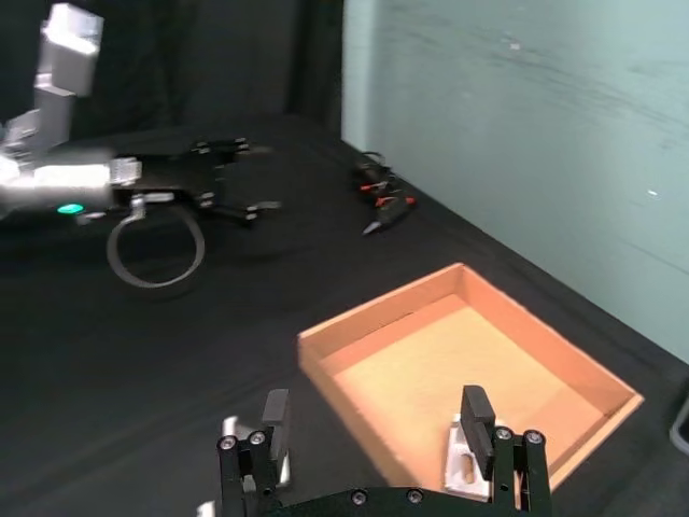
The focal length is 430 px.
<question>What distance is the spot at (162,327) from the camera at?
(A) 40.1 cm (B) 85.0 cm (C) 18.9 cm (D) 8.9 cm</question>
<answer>A</answer>
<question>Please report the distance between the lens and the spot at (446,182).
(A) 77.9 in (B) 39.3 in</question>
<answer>B</answer>
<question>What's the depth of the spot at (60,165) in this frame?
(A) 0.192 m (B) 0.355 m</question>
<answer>B</answer>
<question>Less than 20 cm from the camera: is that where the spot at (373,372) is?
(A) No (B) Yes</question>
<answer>A</answer>
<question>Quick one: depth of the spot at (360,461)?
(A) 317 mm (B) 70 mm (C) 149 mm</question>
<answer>A</answer>
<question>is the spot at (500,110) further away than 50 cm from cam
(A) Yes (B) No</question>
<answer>A</answer>
